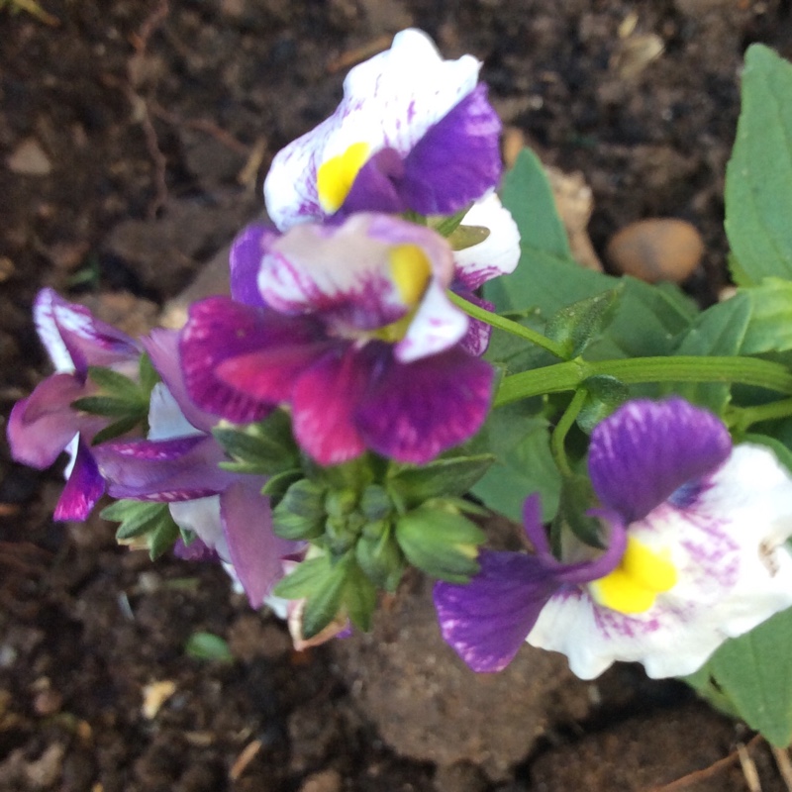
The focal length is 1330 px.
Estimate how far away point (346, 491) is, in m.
0.092
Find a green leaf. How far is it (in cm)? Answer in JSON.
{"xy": [715, 343], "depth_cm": 12.2}
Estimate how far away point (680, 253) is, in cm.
16.3
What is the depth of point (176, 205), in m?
0.175
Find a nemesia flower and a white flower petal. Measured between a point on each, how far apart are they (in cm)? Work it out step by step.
Nemesia flower: pixel (341, 341), depth ≈ 8.5 cm
White flower petal: pixel (369, 119), depth ≈ 9.4 cm
Difference in the image plane ≈ 1.6 cm
Depth difference = 9.4 − 8.5 = 0.9 cm
Total distance = √(difference in the image plane² + depth difference²) = √(1.6² + 0.9²) = 1.8 cm
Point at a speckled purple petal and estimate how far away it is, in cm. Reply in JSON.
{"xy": [653, 453], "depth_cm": 8.8}
